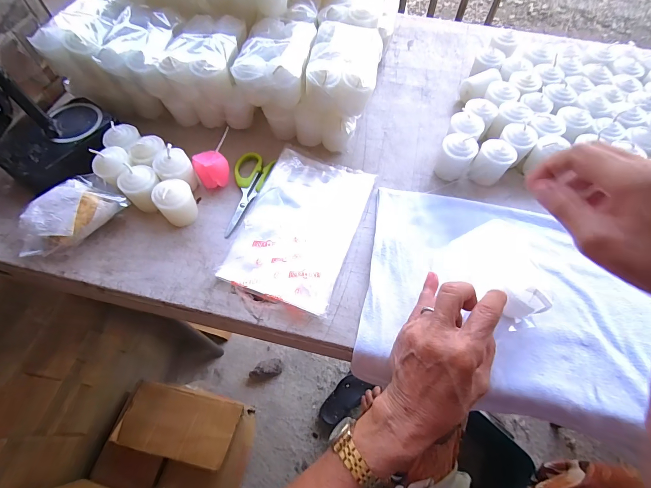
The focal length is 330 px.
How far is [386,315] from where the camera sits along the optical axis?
12.34 inches

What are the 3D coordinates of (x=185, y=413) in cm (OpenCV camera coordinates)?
(-31.7, 38.5, 74.2)

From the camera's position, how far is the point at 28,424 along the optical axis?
1.790ft

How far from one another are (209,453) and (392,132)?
728 millimetres

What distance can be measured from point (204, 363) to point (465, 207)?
2.991 ft

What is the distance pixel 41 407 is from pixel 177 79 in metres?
0.602

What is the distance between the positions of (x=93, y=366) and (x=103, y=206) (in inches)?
19.72

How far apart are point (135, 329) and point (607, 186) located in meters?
0.875

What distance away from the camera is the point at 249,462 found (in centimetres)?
88.6

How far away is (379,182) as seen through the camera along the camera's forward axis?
15.46 inches

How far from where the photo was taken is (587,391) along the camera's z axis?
0.288 meters

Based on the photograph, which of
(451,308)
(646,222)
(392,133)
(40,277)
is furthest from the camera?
(392,133)

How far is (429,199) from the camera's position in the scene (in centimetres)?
37.3

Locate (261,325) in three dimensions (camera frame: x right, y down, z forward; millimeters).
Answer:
(-61, 79, 315)

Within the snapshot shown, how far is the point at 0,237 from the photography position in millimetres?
347

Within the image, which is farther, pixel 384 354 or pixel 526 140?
pixel 526 140

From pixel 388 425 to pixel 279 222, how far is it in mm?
217

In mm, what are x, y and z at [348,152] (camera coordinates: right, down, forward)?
(29, -117, 419)

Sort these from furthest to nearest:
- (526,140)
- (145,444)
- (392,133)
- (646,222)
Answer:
(145,444) → (392,133) → (526,140) → (646,222)

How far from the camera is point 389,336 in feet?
1.001

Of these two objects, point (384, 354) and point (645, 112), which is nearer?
point (384, 354)

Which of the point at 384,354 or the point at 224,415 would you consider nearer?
the point at 384,354

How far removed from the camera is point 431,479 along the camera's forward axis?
39.7cm
